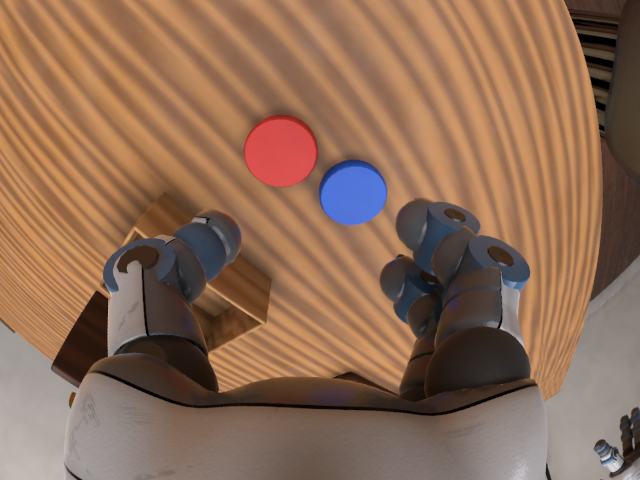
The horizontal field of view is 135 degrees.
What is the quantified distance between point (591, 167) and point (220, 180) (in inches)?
13.97

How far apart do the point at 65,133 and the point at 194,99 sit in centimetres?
13.0

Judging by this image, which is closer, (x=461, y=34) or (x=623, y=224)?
(x=461, y=34)

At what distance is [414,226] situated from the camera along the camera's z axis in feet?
0.310

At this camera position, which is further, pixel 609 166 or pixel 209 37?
pixel 609 166

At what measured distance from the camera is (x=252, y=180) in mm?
184

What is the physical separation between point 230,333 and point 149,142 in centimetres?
16.9

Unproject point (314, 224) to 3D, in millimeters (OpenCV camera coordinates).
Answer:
(-4, -12, 207)

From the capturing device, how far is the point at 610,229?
1.380m

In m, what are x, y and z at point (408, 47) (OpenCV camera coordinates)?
(0.055, -0.119, 0.133)

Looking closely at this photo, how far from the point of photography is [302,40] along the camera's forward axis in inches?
5.13

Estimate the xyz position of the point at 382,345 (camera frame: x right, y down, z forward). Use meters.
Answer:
(0.077, 0.131, 0.314)

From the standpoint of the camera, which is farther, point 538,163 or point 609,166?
point 609,166

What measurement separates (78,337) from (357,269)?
0.230 metres

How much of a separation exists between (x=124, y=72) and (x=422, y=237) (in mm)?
208

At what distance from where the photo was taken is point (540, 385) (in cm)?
59.9

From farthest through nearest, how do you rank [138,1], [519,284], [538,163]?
[538,163], [138,1], [519,284]

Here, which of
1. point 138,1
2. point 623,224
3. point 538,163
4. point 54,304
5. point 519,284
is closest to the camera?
point 519,284

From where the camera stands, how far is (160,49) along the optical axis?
12.3 centimetres

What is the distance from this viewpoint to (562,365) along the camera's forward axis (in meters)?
0.523

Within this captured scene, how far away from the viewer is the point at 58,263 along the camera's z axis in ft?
0.727

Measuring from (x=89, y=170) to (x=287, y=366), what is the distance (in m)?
0.322

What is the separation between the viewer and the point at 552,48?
0.117 meters
